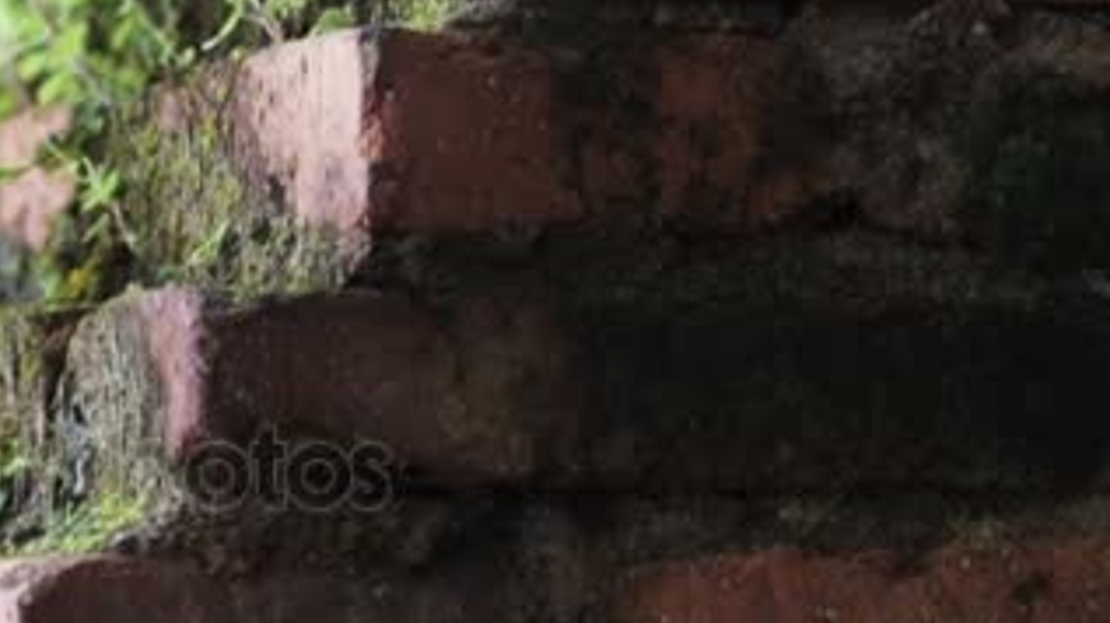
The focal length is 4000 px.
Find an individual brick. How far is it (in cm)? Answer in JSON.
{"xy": [516, 131], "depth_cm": 104.4}
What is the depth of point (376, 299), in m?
1.04
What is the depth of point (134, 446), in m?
1.07
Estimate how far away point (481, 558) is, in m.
1.05
